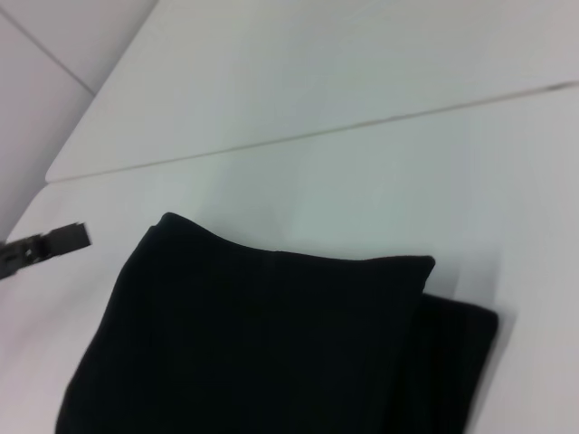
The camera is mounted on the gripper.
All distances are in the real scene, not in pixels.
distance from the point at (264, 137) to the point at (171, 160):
0.135m
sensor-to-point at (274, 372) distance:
0.322m
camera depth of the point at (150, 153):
0.624m
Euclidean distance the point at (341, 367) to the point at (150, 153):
0.405m
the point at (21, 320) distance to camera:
0.577m
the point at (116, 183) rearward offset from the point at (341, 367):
0.332m
